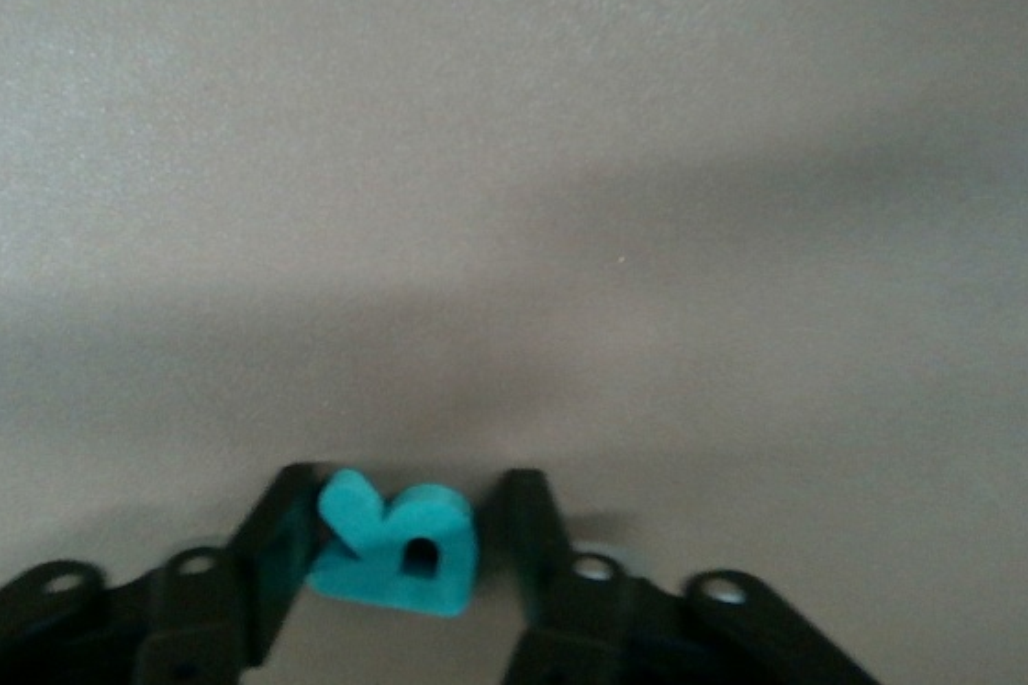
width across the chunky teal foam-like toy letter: 3.0 cm
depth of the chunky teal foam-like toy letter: 14.3 cm
